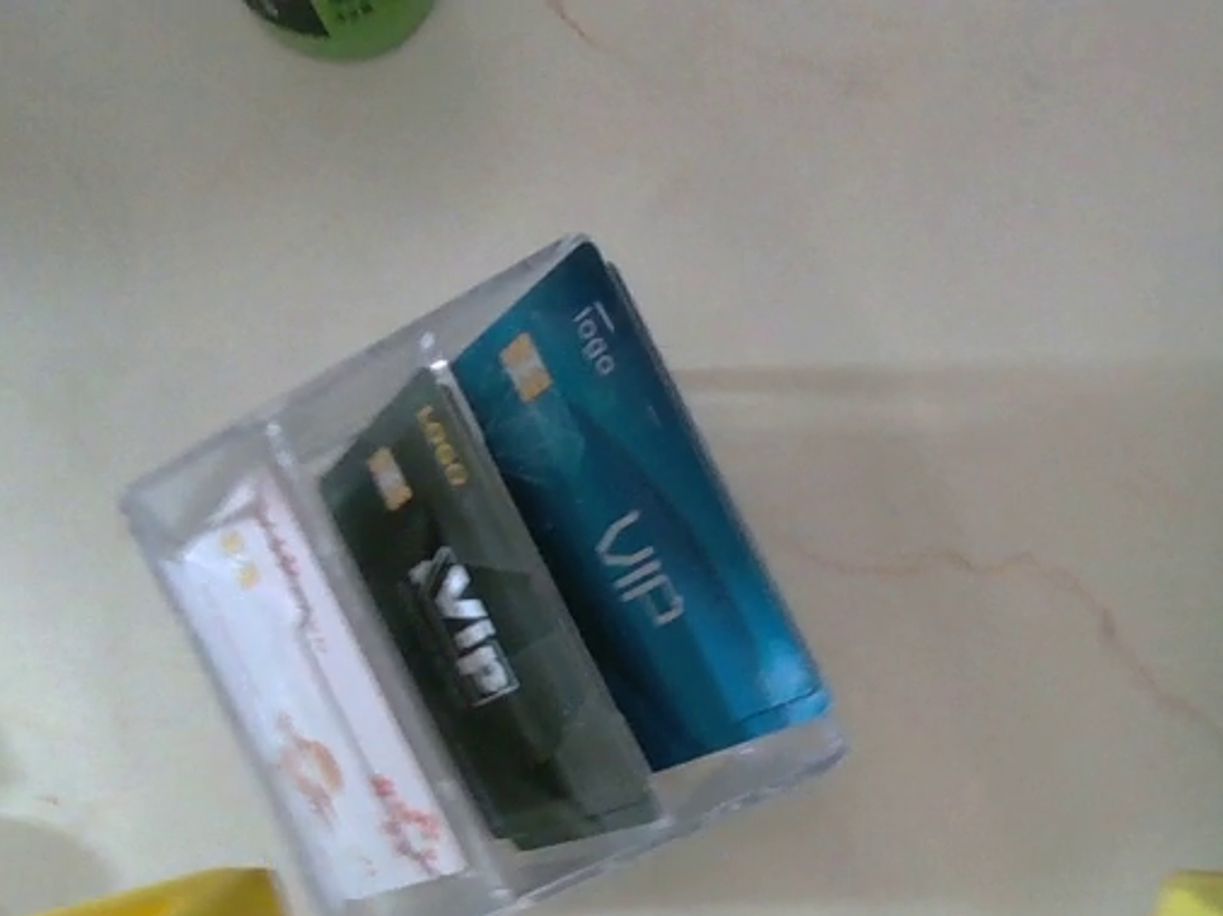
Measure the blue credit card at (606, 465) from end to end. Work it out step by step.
Physical size ~ 8.5 cm
Endpoints: (523, 298), (744, 741)
Apparent size = sqrt((744 - 523)**2 + (741 - 298)**2) = 495 px
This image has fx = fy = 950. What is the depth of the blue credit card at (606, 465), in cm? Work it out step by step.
Distance from the camera = focal length * physical size / apparent size = 950 * 8.5 / 495 = 16.3 cm
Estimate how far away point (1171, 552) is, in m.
0.230
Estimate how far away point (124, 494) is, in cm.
21.9
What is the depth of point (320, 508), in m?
0.176
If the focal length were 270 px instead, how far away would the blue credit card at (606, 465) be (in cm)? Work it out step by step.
Distance from the camera = focal length * physical size / apparent size = 270 * 8.5 / 495 = 4.6 cm
